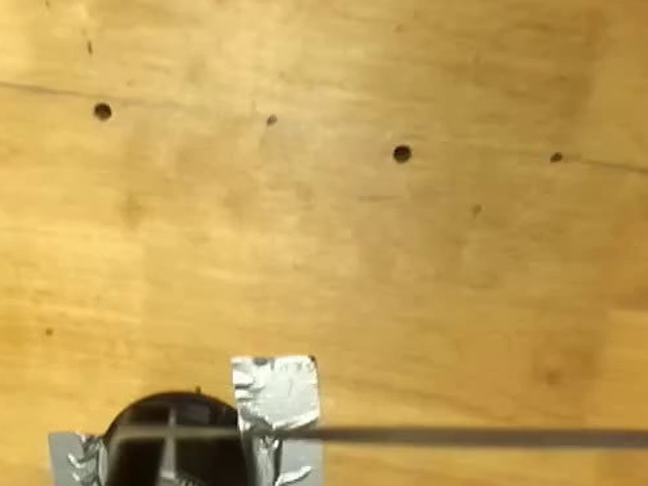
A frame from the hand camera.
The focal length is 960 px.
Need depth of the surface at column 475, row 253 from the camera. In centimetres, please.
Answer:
52.1
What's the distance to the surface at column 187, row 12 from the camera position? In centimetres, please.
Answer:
49.1
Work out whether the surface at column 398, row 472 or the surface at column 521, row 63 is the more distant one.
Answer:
surface at column 398, row 472
